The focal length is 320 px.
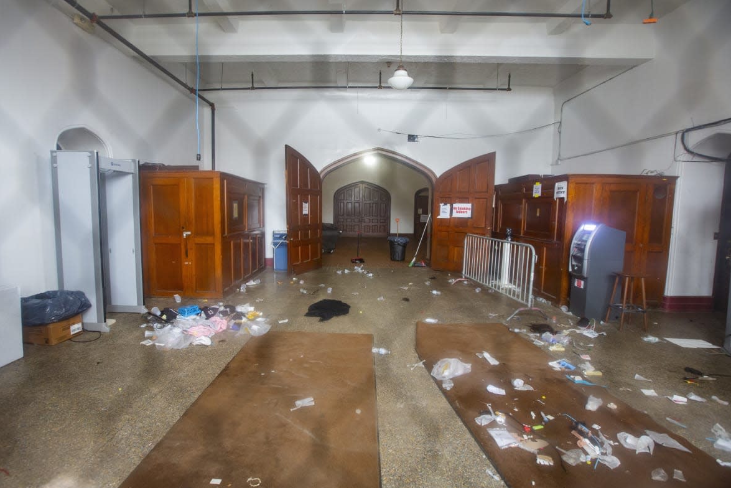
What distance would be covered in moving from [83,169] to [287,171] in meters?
2.94

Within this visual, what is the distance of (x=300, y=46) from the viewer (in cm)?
481

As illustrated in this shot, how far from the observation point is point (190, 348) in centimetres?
310

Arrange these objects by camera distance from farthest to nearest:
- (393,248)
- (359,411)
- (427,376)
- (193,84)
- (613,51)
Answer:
(393,248) > (193,84) > (613,51) > (427,376) > (359,411)

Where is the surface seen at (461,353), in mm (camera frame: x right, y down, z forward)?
(937, 1061, 3062)

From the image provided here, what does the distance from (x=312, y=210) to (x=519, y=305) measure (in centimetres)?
441

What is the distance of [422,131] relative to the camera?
282 inches

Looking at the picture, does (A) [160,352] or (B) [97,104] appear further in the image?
(B) [97,104]

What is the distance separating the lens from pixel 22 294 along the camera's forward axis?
332cm

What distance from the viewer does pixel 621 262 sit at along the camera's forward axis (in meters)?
3.96

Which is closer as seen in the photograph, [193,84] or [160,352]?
[160,352]

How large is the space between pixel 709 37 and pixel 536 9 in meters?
2.12

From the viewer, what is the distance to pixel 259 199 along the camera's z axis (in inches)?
262

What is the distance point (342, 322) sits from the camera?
3.88 metres

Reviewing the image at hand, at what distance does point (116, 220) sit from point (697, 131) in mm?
7541

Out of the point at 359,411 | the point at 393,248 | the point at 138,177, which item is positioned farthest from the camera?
the point at 393,248

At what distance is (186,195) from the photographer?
4570 millimetres

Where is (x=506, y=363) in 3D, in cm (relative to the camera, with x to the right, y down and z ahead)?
(128, 109, 288)

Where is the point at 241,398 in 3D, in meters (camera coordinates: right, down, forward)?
(-0.90, 1.12, 2.28)

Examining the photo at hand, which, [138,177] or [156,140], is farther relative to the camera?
[156,140]

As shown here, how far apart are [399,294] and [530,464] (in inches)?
138

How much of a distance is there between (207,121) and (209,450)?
23.0 ft

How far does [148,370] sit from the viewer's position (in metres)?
2.66
